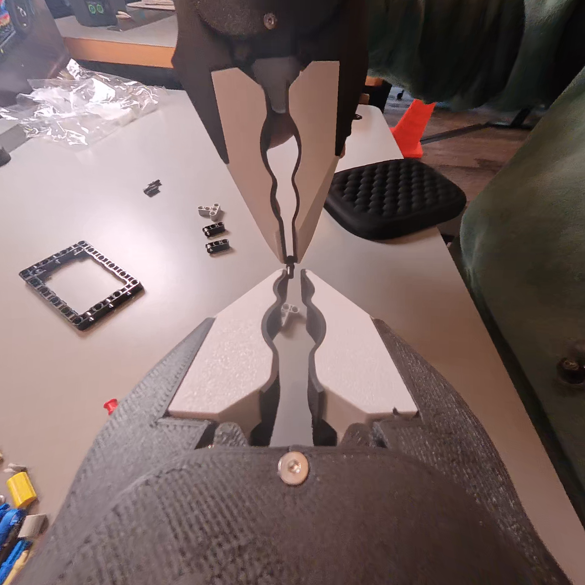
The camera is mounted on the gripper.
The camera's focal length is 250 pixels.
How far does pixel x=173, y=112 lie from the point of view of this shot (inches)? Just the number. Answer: 18.5
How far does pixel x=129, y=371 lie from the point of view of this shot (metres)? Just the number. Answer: 0.180
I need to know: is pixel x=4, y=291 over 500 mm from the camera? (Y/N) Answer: N
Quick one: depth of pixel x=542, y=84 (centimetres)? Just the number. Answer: 23.8
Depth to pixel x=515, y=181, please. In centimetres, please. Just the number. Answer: 21.7
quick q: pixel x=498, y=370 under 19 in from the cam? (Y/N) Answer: Y
